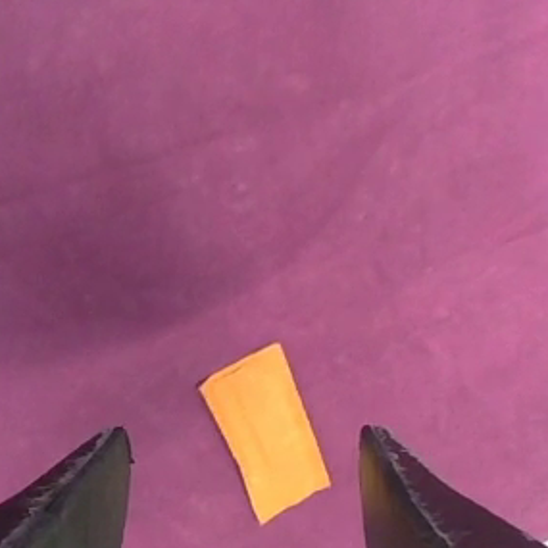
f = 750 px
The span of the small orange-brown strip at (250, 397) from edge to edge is 0.023 metres.
